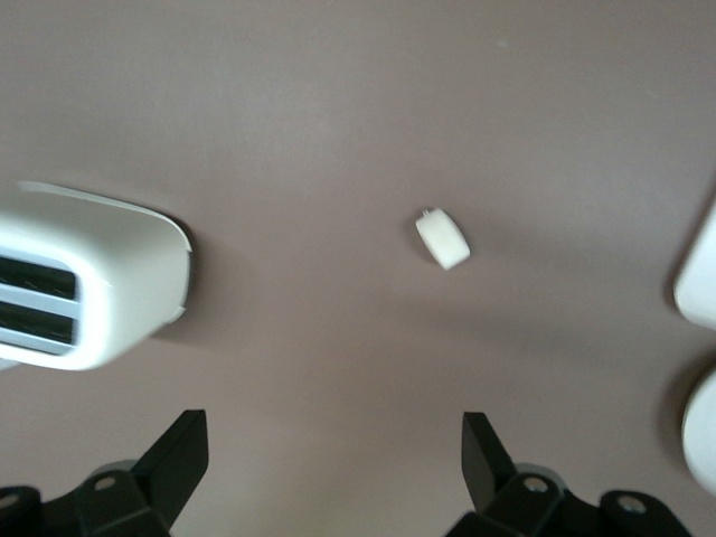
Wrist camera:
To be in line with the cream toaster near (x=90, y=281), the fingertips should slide 8 in to the left.
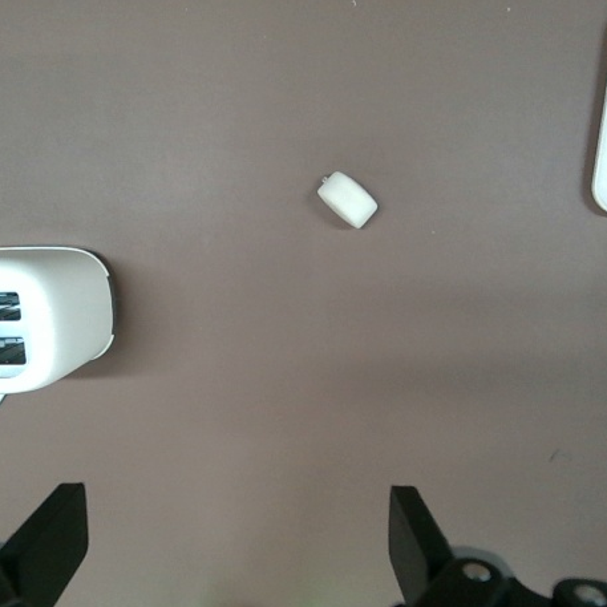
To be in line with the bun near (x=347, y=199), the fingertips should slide 4 in to the right.
